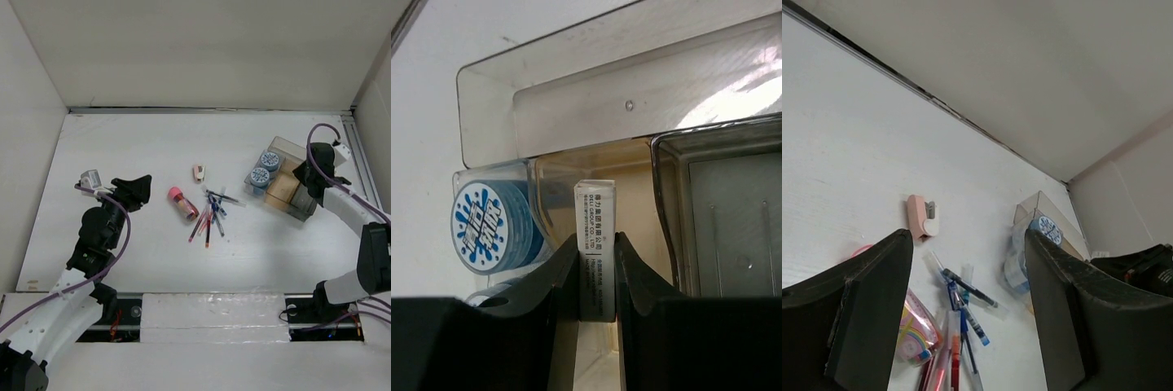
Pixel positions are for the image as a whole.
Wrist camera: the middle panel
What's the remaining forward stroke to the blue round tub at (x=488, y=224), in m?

0.040 m

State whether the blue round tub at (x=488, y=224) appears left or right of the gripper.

left

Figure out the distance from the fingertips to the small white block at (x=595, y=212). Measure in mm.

35 mm

